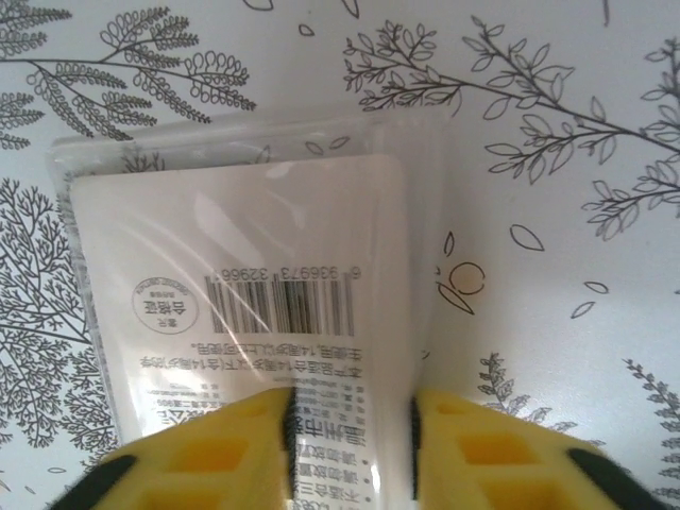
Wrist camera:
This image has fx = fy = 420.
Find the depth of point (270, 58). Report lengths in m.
0.080 m

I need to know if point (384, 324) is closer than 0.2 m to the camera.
yes

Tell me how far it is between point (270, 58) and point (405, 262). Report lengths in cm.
4.8 cm

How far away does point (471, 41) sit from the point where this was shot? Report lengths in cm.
7.4 cm

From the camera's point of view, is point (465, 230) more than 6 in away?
no

